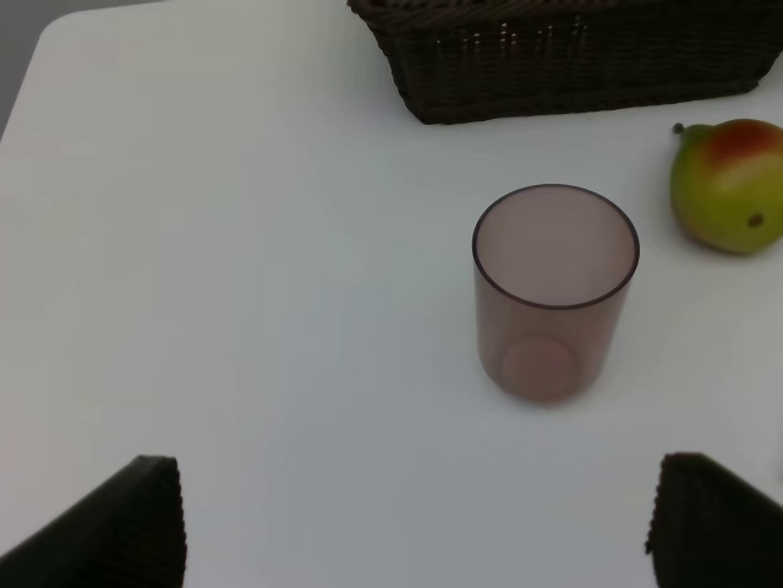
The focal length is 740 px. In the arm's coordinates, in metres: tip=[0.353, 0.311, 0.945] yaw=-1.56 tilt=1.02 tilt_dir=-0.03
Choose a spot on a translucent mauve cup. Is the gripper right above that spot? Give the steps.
Translucent mauve cup: at (554, 290)
Going straight down, the gripper lands: below the picture
Gap right in the picture ≈ 0.088 m
Gap up in the picture ≈ 0.173 m
Picture right, in the arm's axes = (cos(yaw), sin(yaw)) = (cos(-1.56), sin(-1.56)) = (0.011, -1.000)
Picture up, in the arm's axes = (-sin(yaw), cos(yaw)) = (1.000, 0.011)
Move = gap right × picture right + gap up × picture up = 0.088 × (0.011, -1.000) + 0.173 × (1.000, 0.011) = (0.174, -0.086) m
Target = tip + move = (0.353, 0.311) + (0.174, -0.086) = (0.527, 0.225) m
Length of the move = √(0.174² + (-0.086)²) = 0.194 m
Lined up (within 0.02 m)? 0.194 ≥ 0.02, so no
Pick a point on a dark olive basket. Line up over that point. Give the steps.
Dark olive basket: at (575, 61)
Going straight down, the gripper lands: below the picture
Gap right in the picture ≈ 0.119 m
Gap up in the picture ≈ 0.336 m
Picture right, in the arm's axes = (cos(yaw), sin(yaw)) = (cos(-1.56), sin(-1.56)) = (0.011, -1.000)
Picture up, in the arm's axes = (-sin(yaw), cos(yaw)) = (1.000, 0.011)
Move = gap right × picture right + gap up × picture up = 0.119 × (0.011, -1.000) + 0.336 × (1.000, 0.011) = (0.337, -0.115) m
Target = tip + move = (0.353, 0.311) + (0.337, -0.115) = (0.690, 0.196) m
Length of the move = √(0.337² + (-0.115)²) = 0.356 m
Lined up already (within 0.02 m)? 0.356 ≥ 0.02, so no
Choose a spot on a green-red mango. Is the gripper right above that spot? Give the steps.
Green-red mango: at (729, 184)
Going straight down, the gripper lands: below the picture
Gap right in the picture ≈ 0.187 m
Gap up in the picture ≈ 0.232 m
Picture right, in the arm's axes = (cos(yaw), sin(yaw)) = (cos(-1.56), sin(-1.56)) = (0.011, -1.000)
Picture up, in the arm's axes = (-sin(yaw), cos(yaw)) = (1.000, 0.011)
Move = gap right × picture right + gap up × picture up = 0.187 × (0.011, -1.000) + 0.232 × (1.000, 0.011) = (0.234, -0.184) m
Target = tip + move = (0.353, 0.311) + (0.234, -0.184) = (0.587, 0.127) m
Length of the move = √(0.234² + (-0.184)²) = 0.298 m
Lined up (within 0.02 m)? 0.298 ≥ 0.02, so no
